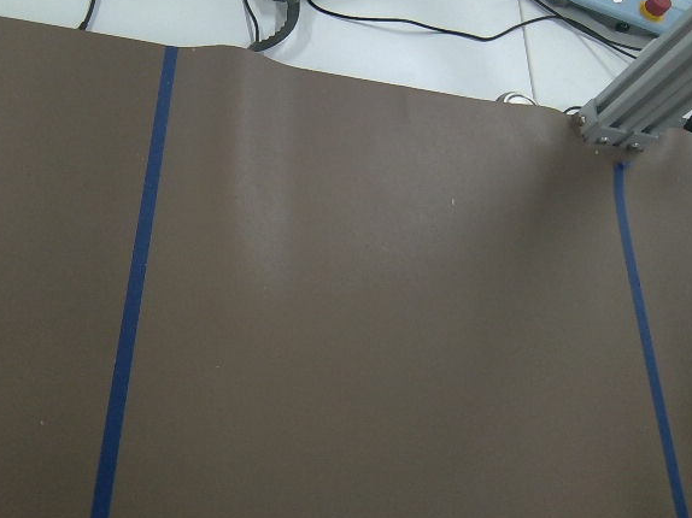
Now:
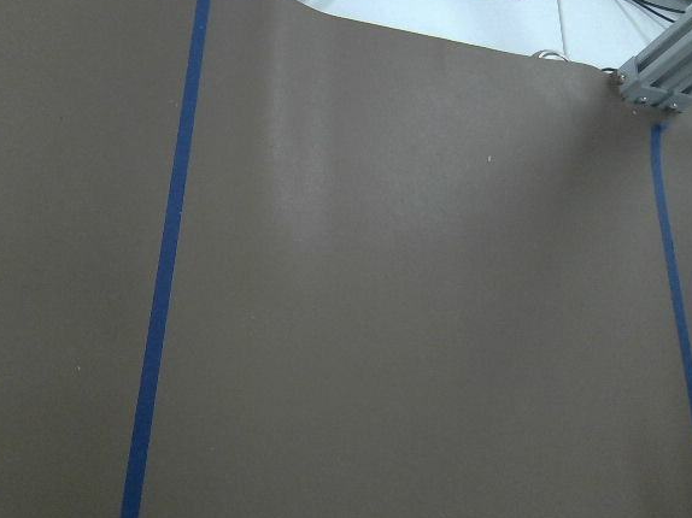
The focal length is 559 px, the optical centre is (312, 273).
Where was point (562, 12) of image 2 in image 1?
[530, 53]
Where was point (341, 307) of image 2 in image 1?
[306, 354]
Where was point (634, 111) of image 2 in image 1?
[596, 151]
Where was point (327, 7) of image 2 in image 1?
[294, 59]
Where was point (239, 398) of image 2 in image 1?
[202, 449]
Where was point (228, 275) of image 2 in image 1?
[192, 325]
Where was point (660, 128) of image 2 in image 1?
[622, 166]
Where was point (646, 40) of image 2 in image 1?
[612, 78]
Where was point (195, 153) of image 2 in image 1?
[161, 205]
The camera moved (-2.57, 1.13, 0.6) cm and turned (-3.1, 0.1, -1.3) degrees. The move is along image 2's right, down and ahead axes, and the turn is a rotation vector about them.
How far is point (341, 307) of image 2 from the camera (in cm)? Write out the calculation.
Same point in image 1: (306, 354)
Lens distortion: small
With the camera's turn undone = (306, 354) rotated by (3.1, -0.1, 1.3) degrees = (304, 323)
Disparity in x = 304 - 341 = -37 px
Pixels from centre = 304 - 312 = -8 px
Depth = (focal length * move right - pixels from centre * move ahead) / disparity = (559 * (-2.57) - (-8) * 0.6) / (-37) = (-1436.63 - (-4.8)) / (-37) = -1431.83 / (-37) = 38.7 cm
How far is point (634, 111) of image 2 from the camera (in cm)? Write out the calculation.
Same point in image 1: (596, 151)
Lens distortion: small
With the camera's turn undone = (596, 151) rotated by (3.1, -0.1, 1.3) degrees = (602, 126)
Disparity in x = 602 - 634 = -32 px
Pixels from centre = 602 - 312 = 290 px
Depth = (focal length * move right - pixels from centre * move ahead) / disparity = (559 * (-2.57) - 290 * 0.6) / (-32) = (-1436.63 - 174) / (-32) = -1610.63 / (-32) = 50.3 cm
